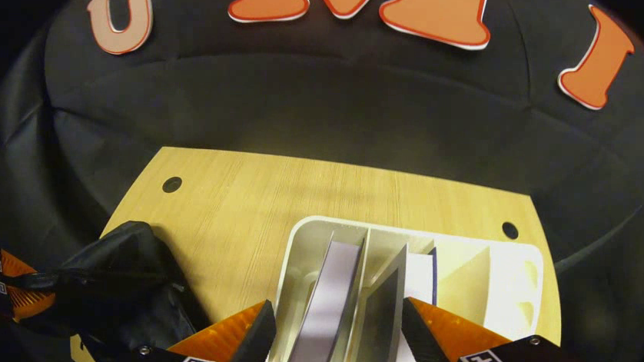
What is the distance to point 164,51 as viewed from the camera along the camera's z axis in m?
0.354

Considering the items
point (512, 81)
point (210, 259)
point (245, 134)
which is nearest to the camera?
point (512, 81)

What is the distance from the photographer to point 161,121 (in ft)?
1.796

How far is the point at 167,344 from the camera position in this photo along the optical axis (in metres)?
0.249

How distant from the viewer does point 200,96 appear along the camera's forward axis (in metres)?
0.464

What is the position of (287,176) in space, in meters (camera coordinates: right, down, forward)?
(-0.079, -0.013, 0.565)

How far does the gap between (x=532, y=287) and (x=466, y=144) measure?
0.340 meters

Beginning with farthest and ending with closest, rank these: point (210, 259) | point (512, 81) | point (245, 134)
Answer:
point (245, 134)
point (210, 259)
point (512, 81)

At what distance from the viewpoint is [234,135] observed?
0.567 m

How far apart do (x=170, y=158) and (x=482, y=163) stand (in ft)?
2.678

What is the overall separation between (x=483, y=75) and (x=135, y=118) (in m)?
0.827

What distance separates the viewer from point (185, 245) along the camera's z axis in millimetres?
427

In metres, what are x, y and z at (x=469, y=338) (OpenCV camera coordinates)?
(0.069, 0.081, 0.077)

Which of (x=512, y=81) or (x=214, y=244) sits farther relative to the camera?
(x=214, y=244)

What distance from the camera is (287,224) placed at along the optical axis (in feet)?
1.539

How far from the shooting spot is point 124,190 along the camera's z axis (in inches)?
21.40

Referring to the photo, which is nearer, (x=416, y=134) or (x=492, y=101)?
(x=492, y=101)

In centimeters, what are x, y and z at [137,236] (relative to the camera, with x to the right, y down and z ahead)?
(-34.5, 10.4, 35.3)

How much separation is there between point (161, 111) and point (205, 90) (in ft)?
0.590

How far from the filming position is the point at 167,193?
20.74 inches

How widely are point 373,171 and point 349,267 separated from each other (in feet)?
1.336

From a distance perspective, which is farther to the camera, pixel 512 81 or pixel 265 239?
pixel 265 239

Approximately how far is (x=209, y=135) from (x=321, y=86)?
13.27 inches
